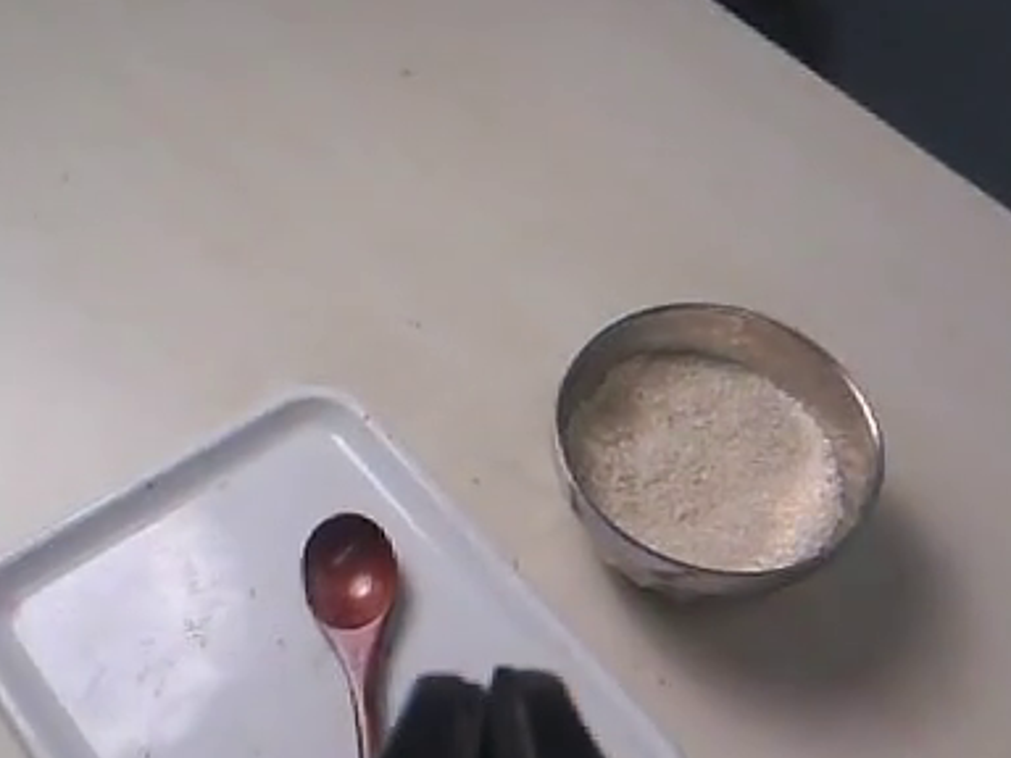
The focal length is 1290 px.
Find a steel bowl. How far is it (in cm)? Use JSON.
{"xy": [759, 343], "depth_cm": 58.6}
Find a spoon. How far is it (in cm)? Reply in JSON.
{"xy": [351, 572], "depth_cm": 54.7}
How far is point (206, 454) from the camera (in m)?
0.579
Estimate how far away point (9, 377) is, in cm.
60.7
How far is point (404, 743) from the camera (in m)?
0.100
